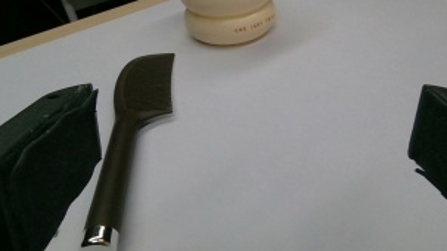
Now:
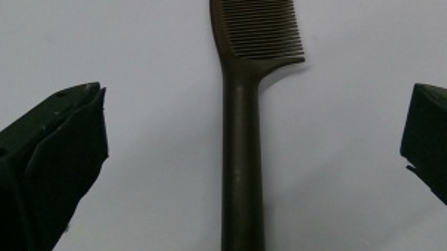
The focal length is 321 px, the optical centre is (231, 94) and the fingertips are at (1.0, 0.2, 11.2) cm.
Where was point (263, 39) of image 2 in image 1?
[148, 100]
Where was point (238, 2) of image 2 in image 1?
[136, 82]
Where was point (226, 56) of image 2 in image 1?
[120, 110]
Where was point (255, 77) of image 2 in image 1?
[138, 121]
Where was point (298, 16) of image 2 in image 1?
[173, 93]
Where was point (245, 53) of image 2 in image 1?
[135, 107]
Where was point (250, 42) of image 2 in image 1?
[139, 101]
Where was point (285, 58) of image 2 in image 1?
[162, 110]
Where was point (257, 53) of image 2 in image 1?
[143, 107]
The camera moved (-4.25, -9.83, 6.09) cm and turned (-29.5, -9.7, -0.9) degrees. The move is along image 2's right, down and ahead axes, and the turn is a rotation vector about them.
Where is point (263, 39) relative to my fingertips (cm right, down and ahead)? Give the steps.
In image 1: (148, 100)
Lens distortion: small
With the camera's turn undone = (148, 100) rotated by (29.5, 9.7, 0.9) degrees = (199, -79)
Parallax in y = -79 − 39 = -118 px
Pixels from centre = -79 − 94 = -173 px
Depth = (focal length × move down − pixels from centre × move ahead) / parallax = (321 × (-9.83) − (-173) × 6.09) / (-118) = (-3155.43 − (-1053.57)) / (-118) = -2101.86 / (-118) = 17.8 cm
Right of the camera = (x − centre x) × depth / focal length = (263 − 231) × 17.8 / 321 = 1.8 cm
Down from the camera = (y − centre y) × depth / focal length = (39 − 94) × 17.8 / 321 = -3.0 cm
Offset = (right, down, depth) − fingertips = (1.8, -3.0, 17.8) − (1.0, 0.2, 11.2) = (0.8, -3.2, 6.6) cm
Would closing now pinch that exact spot? no
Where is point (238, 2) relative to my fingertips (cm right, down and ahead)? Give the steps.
In image 1: (136, 82)
Lens distortion: small
With the camera's turn undone = (136, 82) rotated by (29.5, 9.7, 0.9) degrees = (185, -101)
Parallax in y = -101 − 2 = -103 px
Pixels from centre = -101 − 94 = -195 px
Depth = (focal length × move down − pixels from centre × move ahead) / parallax = (321 × (-9.83) − (-195) × 6.09) / (-103) = (-3155.43 − (-1187.55)) / (-103) = -1967.88 / (-103) = 19.1 cm
Right of the camera = (x − centre x) × depth / focal length = (238 − 231) × 19.1 / 321 = 0.4 cm
Down from the camera = (y − centre y) × depth / focal length = (2 − 94) × 19.1 / 321 = -5.5 cm
Offset = (right, down, depth) − fingertips = (0.4, -5.5, 19.1) − (1.0, 0.2, 11.2) = (-0.6, -5.7, 7.9) cm
Would closing now pinch that exact spot? no
